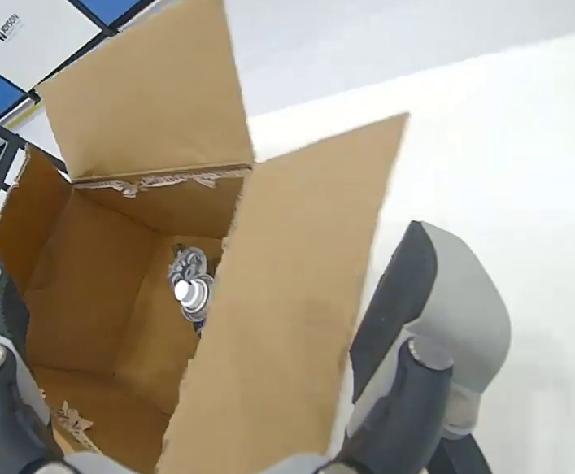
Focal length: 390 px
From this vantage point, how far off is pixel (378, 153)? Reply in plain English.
The distance between the lens and pixel (378, 153) is 0.205 metres.

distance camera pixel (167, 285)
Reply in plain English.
By my estimate, pixel (167, 285) is 0.514 metres from the camera.

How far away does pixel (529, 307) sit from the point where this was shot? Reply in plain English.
From the lens, pixel (529, 307) is about 0.310 metres away.

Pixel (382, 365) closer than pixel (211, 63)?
Yep

